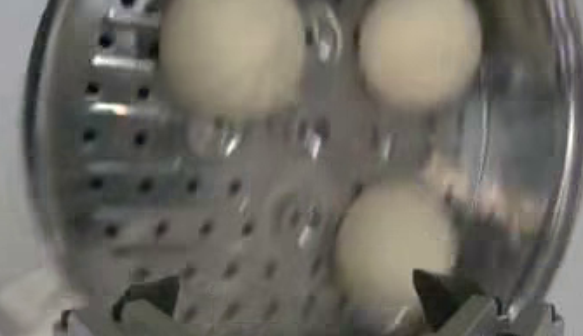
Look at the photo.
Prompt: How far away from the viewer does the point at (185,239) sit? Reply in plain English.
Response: 12.0 inches or so.

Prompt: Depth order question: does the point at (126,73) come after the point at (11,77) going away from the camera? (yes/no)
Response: No.

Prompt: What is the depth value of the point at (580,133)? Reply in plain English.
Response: It's roughly 13.3 inches from the lens.

